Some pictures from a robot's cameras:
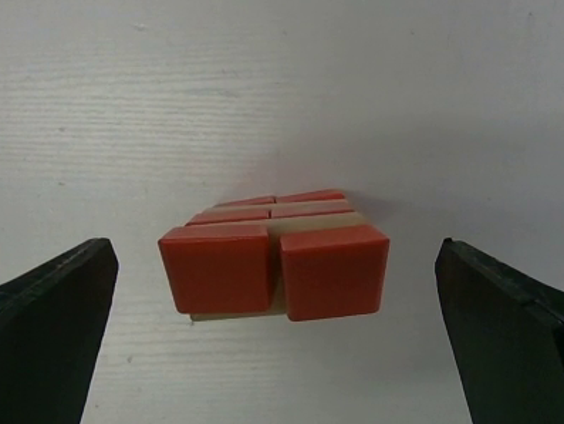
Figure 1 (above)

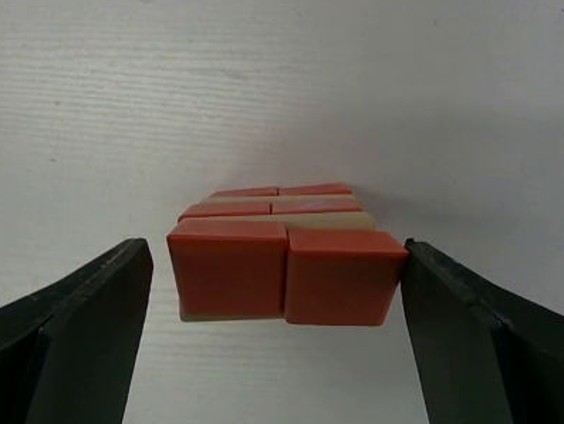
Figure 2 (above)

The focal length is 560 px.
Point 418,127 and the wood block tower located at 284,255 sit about 0.13 m from each other.
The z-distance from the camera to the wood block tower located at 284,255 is 0.14 m.
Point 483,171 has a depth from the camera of 0.25 m.
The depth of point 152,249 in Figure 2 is 0.25 m.
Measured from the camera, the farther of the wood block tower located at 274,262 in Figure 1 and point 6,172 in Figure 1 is point 6,172 in Figure 1.
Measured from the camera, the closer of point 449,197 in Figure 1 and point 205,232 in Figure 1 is point 205,232 in Figure 1.
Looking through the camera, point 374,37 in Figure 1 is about 0.25 m away.
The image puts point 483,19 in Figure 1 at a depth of 0.25 m.
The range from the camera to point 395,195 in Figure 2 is 0.25 m.
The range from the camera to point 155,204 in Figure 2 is 0.25 m.
